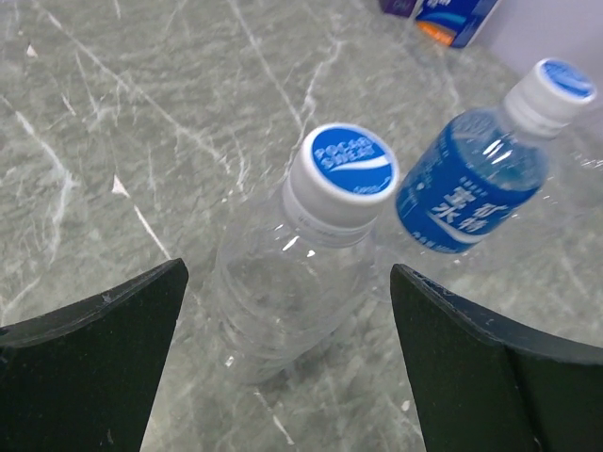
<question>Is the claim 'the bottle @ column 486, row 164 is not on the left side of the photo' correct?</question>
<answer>yes</answer>
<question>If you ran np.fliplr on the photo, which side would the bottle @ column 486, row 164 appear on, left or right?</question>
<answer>left</answer>
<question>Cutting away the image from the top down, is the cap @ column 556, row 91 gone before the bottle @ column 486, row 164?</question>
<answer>yes</answer>
